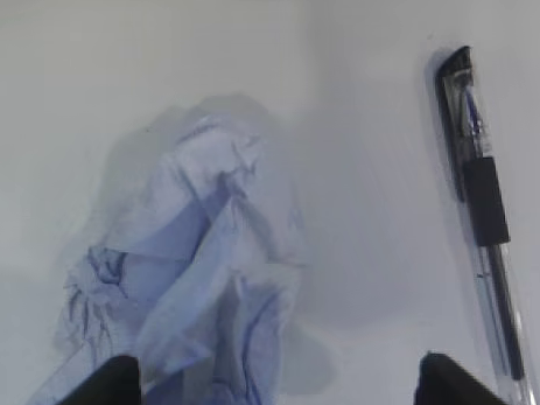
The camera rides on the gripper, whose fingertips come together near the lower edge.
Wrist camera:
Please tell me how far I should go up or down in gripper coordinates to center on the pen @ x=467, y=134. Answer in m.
It's 0.037 meters up in the gripper's frame.
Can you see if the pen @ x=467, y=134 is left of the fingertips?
nope
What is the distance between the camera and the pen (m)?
Its depth is about 0.198 meters.
